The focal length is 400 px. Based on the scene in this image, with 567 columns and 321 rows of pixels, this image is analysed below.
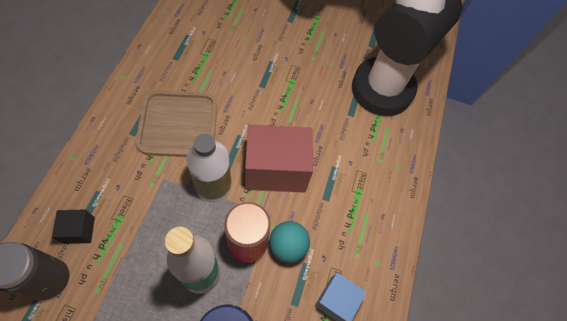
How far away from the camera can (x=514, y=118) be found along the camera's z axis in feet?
6.01

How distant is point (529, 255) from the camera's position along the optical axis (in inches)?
61.38

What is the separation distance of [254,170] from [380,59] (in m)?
0.31

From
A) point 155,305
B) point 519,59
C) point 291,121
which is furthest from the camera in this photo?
point 519,59

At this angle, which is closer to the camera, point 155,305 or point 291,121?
point 155,305

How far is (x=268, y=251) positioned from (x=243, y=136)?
0.22 metres

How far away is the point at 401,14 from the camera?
598mm

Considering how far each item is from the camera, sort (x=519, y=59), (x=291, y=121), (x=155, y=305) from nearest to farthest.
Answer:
(x=155, y=305)
(x=291, y=121)
(x=519, y=59)

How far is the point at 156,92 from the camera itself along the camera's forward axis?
77.2cm

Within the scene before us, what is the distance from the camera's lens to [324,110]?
0.80 metres

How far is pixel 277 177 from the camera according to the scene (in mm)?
659

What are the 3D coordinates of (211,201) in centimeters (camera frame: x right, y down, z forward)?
(-12.5, 7.2, 69.5)

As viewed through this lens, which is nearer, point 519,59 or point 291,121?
point 291,121

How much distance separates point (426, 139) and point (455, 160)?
1028 millimetres

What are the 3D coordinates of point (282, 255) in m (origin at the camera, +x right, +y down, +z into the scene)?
(-0.002, 0.147, 0.621)

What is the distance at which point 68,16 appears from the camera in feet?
6.14

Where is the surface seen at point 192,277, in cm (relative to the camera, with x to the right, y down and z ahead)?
(-11.5, 14.8, 50.4)

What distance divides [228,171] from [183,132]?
16.9cm

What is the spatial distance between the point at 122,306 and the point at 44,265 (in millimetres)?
132

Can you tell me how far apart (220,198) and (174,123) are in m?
0.18

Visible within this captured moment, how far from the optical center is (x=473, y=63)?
1.62 meters

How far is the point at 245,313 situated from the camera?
1.601 ft
